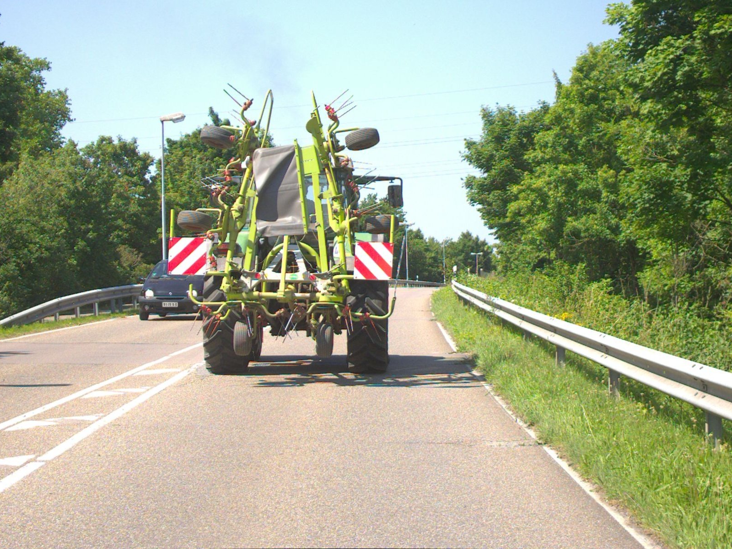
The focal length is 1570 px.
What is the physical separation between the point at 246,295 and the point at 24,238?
37.0 metres

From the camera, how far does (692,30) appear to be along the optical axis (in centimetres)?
2271

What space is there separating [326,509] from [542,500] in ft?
4.53

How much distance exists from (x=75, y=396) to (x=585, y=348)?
5.37 meters

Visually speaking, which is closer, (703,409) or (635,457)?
(635,457)

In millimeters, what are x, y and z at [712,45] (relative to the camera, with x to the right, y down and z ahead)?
(4809, -3162, 21836)

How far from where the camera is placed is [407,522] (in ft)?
28.9

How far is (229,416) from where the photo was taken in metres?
14.4

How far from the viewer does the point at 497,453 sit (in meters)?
11.9

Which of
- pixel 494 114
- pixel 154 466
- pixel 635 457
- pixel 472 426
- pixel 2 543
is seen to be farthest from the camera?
pixel 494 114

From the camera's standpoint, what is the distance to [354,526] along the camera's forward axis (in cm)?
868

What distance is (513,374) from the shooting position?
18109mm

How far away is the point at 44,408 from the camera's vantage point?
15.0m

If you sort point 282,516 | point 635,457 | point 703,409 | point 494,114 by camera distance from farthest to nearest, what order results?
point 494,114, point 703,409, point 635,457, point 282,516

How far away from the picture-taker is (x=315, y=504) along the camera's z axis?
370 inches

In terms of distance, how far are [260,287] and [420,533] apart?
9254 millimetres

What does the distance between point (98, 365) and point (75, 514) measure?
11.8m

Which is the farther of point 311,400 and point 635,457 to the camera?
point 311,400

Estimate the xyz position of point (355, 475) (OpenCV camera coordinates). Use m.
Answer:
(-0.07, 1.36, 10.65)

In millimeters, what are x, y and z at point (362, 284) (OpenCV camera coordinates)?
(-40, 117, 17542)

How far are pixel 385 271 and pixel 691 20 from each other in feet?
26.9

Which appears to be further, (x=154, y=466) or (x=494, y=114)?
(x=494, y=114)

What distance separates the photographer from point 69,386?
17.7 metres
